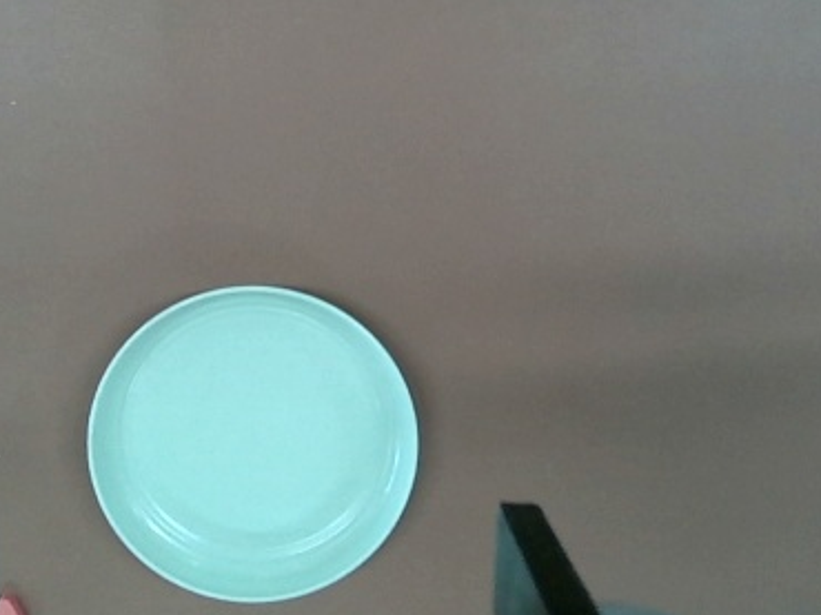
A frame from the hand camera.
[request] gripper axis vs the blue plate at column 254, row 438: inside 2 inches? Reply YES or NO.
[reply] NO.
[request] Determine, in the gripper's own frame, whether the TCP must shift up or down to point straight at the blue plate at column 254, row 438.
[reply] Down.
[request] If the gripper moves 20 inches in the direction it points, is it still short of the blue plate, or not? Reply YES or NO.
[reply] NO.
